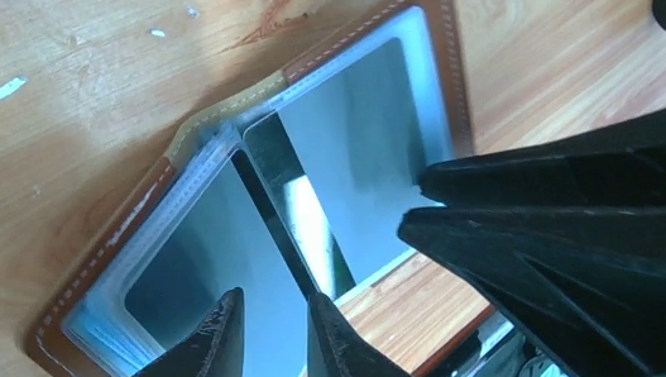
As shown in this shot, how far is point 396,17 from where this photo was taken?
6.99 inches

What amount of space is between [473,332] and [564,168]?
0.19 metres

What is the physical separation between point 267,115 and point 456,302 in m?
0.18

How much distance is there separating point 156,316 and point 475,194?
109 millimetres

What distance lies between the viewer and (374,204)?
0.19m

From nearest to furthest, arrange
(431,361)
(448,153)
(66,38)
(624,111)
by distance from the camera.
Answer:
(66,38), (448,153), (431,361), (624,111)

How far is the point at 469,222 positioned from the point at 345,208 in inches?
1.63

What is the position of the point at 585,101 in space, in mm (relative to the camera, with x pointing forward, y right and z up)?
(314, 135, 46)

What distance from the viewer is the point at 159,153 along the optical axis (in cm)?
14.6

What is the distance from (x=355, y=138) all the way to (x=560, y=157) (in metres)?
0.06

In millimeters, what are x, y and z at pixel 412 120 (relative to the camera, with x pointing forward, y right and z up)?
(192, 26, 23)

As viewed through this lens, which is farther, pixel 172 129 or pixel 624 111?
pixel 624 111

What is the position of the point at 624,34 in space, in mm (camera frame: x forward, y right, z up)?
(316, 155, 81)

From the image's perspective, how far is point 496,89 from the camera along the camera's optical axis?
9.77 inches

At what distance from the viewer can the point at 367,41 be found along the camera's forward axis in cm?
17.2

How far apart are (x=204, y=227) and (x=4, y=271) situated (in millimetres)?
53

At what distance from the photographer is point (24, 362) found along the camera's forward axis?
137mm

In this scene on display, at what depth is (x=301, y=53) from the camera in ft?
0.55

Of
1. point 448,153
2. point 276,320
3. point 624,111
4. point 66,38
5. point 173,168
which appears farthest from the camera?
point 624,111

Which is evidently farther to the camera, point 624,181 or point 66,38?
point 624,181

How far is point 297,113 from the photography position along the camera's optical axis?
16.2 centimetres

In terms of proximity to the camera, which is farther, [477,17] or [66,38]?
[477,17]

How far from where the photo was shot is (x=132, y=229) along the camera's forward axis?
14.4 centimetres
